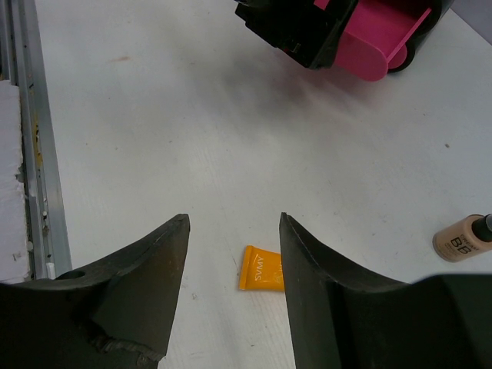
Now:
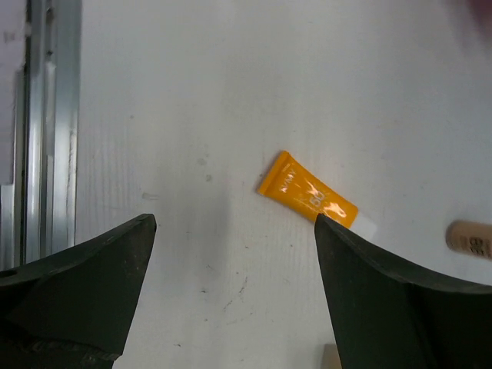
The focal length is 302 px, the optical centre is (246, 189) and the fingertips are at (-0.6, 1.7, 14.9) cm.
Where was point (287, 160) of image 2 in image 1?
[252, 251]
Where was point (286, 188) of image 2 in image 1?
[260, 275]
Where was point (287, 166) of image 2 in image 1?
[256, 257]
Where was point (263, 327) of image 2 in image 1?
out of view
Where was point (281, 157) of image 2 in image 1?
[247, 251]
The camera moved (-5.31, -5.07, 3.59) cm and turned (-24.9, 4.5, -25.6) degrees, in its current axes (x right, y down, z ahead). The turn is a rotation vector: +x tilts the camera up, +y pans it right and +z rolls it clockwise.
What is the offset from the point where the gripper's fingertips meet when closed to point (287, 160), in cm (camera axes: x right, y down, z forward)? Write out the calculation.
Match in image 1: (252, 251)
Lens distortion: small
With the camera's turn undone = (252, 251) rotated by (24.9, -4.5, 25.6) degrees = (230, 113)
Shift in x = 230 - 287 = -57 px
Pixels from centre = 230 - 246 = -16 px
Depth = (focal length × move right - pixels from centre × move ahead) / shift = (302 × (-5.31) - (-16) × 3.59) / (-57) = (-1603.62 - (-57.44)) / (-57) = -1546.18 / (-57) = 27.1 cm
Right of the camera = (x - centre x) × depth / focal length = (287 - 246) × 27.1 / 302 = 3.7 cm
Down from the camera = (y - centre y) × depth / focal length = (160 - 189) × 27.1 / 302 = -2.6 cm
Offset = (right, down, depth) - fingertips = (3.7, -2.6, 27.1) - (-0.6, 1.7, 14.9) = (4.3, -4.3, 12.2) cm
If I closed now, would that point be between the fingertips? no
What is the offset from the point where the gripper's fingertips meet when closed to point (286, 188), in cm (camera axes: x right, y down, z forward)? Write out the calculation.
Match in image 1: (260, 275)
Lens distortion: small
With the camera's turn undone = (260, 275) rotated by (24.9, -4.5, 25.6) degrees = (228, 138)
Shift in x = 228 - 286 = -58 px
Pixels from centre = 228 - 246 = -18 px
Depth = (focal length × move right - pixels from centre × move ahead) / shift = (302 × (-5.31) - (-18) × 3.59) / (-58) = (-1603.62 - (-64.62)) / (-58) = -1539 / (-58) = 26.5 cm
Right of the camera = (x - centre x) × depth / focal length = (286 - 246) × 26.5 / 302 = 3.5 cm
Down from the camera = (y - centre y) × depth / focal length = (188 - 189) × 26.5 / 302 = -0.1 cm
Offset = (right, down, depth) - fingertips = (3.5, -0.1, 26.5) - (-0.6, 1.7, 14.9) = (4.1, -1.8, 11.6) cm
If I closed now, would that point be between the fingertips? no
